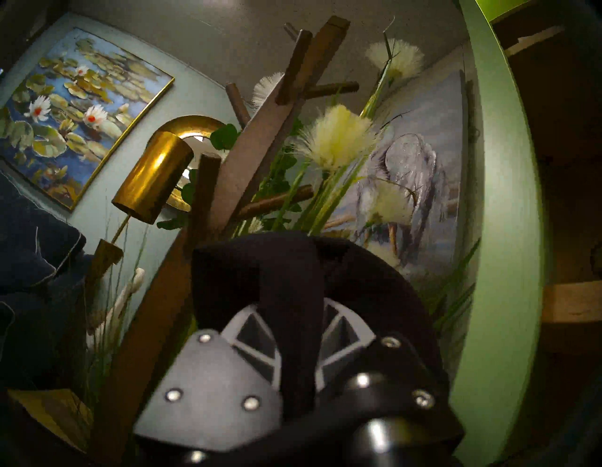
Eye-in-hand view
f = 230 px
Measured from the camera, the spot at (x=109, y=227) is 51.8 inches away.
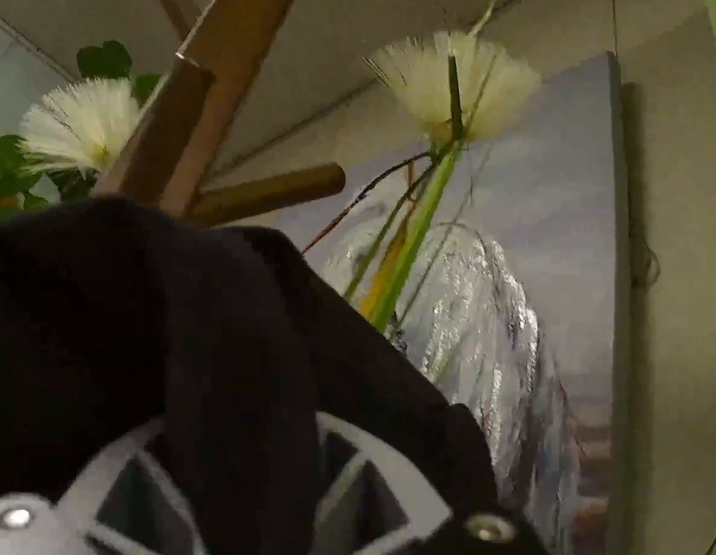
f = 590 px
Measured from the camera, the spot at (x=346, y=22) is 53.4 inches away.
